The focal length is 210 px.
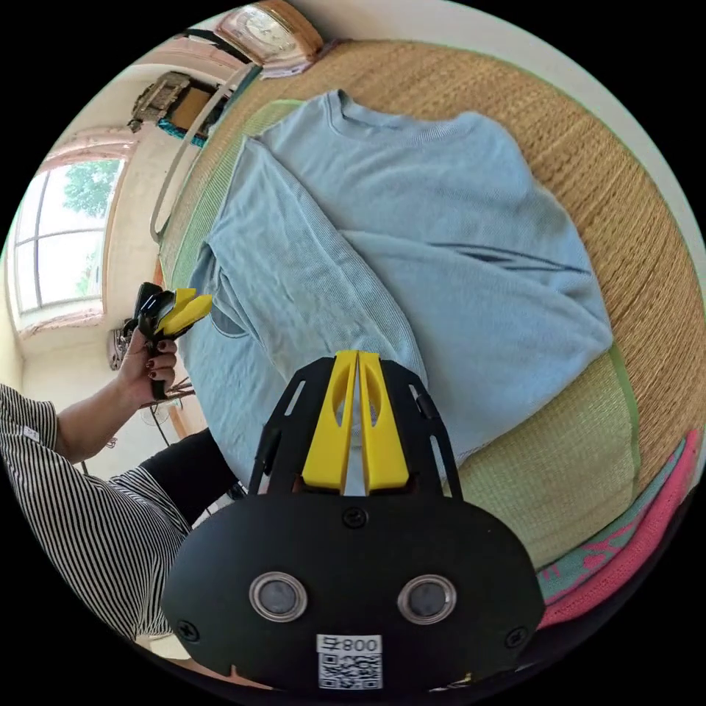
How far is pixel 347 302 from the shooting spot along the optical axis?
0.726 feet

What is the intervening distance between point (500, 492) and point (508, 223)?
0.969ft

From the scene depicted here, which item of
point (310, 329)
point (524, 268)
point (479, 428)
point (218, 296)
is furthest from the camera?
point (218, 296)

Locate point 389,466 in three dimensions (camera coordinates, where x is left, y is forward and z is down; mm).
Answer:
(-11, 63, 36)

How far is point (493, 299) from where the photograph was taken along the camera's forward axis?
6.08 inches

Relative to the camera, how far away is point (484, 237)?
0.483ft

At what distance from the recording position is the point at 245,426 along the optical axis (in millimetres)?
396

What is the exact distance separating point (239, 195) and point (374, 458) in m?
0.47

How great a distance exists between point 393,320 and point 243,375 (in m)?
0.32

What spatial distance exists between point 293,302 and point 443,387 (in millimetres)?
208

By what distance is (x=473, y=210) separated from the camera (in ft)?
0.48

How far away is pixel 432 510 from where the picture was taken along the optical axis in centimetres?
4.5

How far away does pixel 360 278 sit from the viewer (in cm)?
20.7

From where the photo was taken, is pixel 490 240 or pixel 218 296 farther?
pixel 218 296

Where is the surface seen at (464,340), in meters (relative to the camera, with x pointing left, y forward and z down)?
(-0.102, 0.177, -0.017)

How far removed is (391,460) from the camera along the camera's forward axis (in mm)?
64

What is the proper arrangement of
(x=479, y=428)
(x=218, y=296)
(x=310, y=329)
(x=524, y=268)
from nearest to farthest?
(x=524, y=268), (x=479, y=428), (x=310, y=329), (x=218, y=296)

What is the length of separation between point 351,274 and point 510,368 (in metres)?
0.18

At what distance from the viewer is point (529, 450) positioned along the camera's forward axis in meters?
0.17

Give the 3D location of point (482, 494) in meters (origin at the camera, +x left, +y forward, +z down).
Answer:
(-0.159, 0.196, 0.171)

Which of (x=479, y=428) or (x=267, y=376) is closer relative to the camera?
(x=479, y=428)

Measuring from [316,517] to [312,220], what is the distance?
0.903ft
